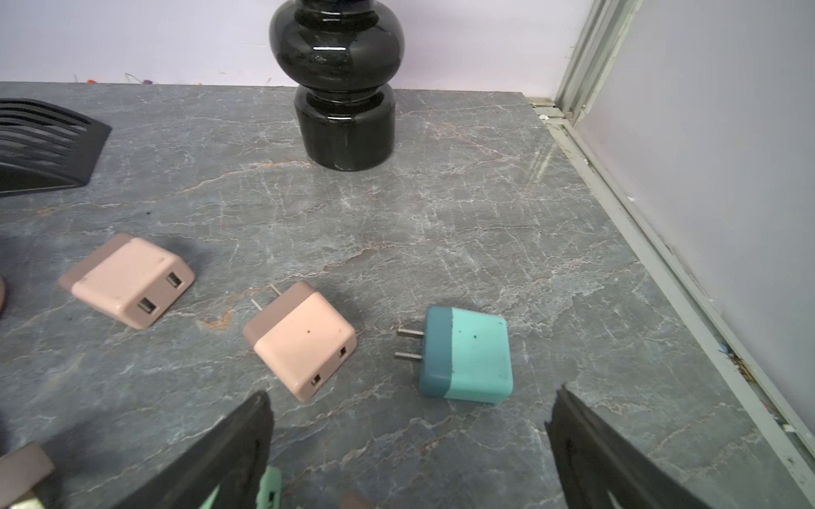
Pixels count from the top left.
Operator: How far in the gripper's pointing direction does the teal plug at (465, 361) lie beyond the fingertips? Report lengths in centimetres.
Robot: 5 cm
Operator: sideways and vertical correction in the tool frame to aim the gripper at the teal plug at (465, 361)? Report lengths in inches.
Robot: 1 in right and 1 in down
